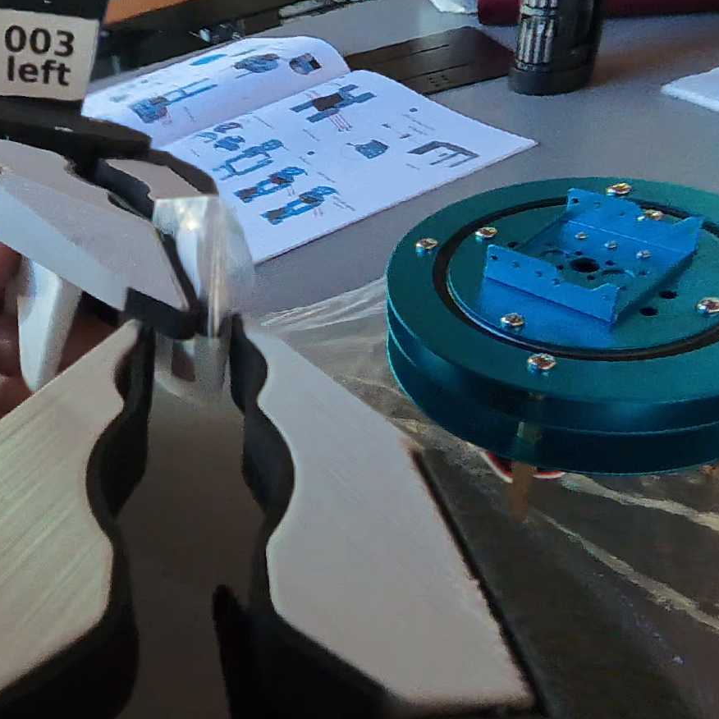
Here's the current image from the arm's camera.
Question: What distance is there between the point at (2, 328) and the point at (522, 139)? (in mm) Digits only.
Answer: 377

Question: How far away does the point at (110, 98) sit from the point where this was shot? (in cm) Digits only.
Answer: 62

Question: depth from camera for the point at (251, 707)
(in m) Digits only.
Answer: 0.20

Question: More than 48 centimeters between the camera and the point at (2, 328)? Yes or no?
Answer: no

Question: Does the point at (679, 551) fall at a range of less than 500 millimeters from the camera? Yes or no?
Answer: yes

